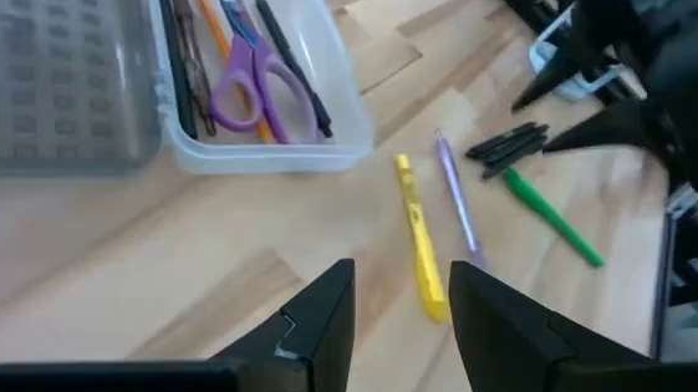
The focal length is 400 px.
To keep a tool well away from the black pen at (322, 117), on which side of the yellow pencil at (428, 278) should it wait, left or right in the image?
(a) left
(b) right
(b) right

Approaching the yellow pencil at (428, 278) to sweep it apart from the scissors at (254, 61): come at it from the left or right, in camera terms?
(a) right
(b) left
(b) left

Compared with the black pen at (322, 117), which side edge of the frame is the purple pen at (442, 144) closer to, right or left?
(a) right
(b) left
(a) right

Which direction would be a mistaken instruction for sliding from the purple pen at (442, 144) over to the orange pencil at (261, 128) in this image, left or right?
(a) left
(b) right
(b) right

